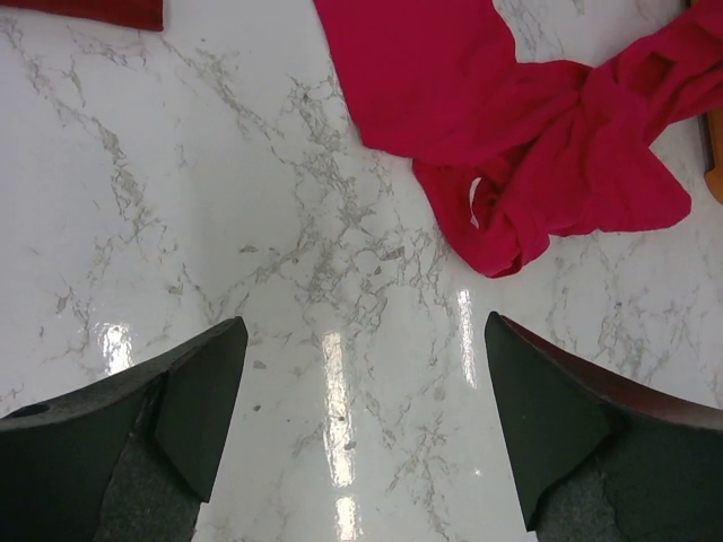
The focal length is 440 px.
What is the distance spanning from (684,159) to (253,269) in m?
0.55

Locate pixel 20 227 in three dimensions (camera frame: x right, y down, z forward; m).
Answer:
(-0.235, -0.031, 0.296)

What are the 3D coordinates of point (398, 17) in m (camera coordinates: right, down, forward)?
(0.028, -0.240, 0.413)

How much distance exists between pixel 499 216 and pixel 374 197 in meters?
0.11

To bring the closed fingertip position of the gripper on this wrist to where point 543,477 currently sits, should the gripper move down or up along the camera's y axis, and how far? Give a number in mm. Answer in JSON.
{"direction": "down", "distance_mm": 28}

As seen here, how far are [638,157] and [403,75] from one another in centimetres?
25.7

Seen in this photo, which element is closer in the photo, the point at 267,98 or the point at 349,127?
the point at 267,98

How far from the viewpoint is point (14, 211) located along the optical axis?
29.5cm

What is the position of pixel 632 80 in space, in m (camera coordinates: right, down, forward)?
(0.290, -0.211, 0.482)

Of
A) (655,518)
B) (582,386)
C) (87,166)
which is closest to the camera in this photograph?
(655,518)

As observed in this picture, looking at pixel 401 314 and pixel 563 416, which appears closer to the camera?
pixel 563 416

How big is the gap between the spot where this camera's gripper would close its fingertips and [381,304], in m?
0.24

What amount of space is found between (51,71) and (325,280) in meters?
0.25

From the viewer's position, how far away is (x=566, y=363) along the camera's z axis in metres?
0.10

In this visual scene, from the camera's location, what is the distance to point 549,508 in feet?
0.32

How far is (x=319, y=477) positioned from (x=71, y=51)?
1.217ft

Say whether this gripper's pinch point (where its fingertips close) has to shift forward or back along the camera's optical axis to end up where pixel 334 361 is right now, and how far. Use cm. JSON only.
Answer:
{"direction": "forward", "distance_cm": 22.1}

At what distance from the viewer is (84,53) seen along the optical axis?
0.32 meters

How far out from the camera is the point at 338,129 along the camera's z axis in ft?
1.26

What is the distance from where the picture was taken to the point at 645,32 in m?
0.54

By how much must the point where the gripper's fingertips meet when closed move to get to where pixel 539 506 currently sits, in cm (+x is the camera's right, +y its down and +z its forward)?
(4.2, 3.7, -4.6)

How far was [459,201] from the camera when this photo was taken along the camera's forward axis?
1.344 ft

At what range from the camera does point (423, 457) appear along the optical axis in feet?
1.29

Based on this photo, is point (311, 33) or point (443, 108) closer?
point (311, 33)

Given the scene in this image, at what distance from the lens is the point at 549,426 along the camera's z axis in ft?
0.32

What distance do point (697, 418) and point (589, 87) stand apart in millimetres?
491

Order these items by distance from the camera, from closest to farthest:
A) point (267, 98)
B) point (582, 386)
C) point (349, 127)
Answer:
point (582, 386) < point (267, 98) < point (349, 127)
